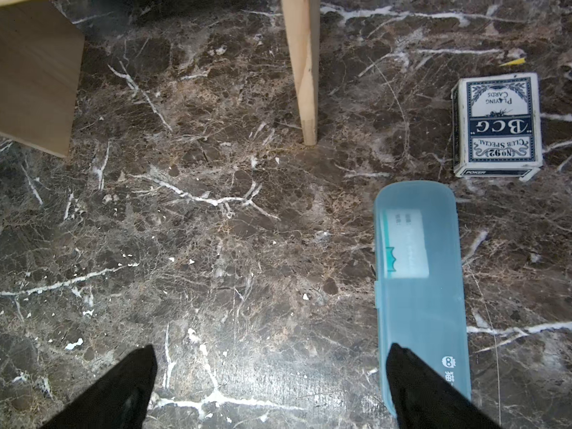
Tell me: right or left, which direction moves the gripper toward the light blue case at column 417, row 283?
right
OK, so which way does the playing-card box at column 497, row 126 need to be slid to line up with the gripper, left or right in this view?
left
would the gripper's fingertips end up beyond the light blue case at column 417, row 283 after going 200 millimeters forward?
yes
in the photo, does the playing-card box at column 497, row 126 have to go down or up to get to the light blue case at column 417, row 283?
down
